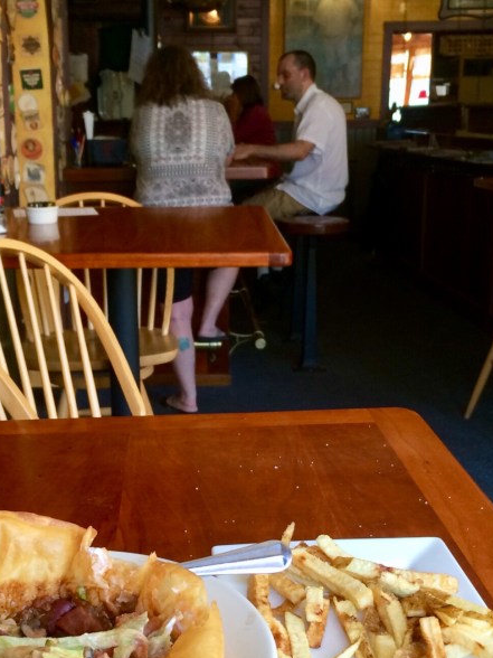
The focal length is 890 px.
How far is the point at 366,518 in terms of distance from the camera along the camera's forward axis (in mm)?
876

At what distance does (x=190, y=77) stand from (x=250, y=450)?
122 inches

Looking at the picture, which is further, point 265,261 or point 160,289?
point 160,289

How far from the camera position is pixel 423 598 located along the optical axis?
2.22 ft

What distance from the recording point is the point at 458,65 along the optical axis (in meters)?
10.1

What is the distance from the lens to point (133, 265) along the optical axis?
7.69 feet

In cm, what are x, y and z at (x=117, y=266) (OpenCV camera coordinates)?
(-34, -16, 234)

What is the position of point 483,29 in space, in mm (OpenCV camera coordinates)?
(2527, -3188, 9833)

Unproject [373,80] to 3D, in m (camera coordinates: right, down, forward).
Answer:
(1.37, -2.68, 9.86)

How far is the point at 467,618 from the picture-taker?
0.65 metres

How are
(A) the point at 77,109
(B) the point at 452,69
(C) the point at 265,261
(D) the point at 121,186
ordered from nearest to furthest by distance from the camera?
(C) the point at 265,261
(D) the point at 121,186
(A) the point at 77,109
(B) the point at 452,69

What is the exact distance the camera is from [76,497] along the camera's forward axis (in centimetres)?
91

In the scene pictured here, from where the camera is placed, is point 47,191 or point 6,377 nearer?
point 6,377

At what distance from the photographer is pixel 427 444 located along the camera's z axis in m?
1.09

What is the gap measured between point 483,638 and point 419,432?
0.51m

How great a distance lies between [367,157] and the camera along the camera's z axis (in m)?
9.94

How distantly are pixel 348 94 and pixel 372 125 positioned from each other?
1.43 ft

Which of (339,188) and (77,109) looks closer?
(339,188)

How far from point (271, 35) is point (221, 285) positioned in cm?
600

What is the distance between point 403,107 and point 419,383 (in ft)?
19.2

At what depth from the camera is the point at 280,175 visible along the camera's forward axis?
546 centimetres

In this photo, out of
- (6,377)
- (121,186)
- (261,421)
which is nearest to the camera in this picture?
(261,421)

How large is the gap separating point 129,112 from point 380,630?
7376 millimetres
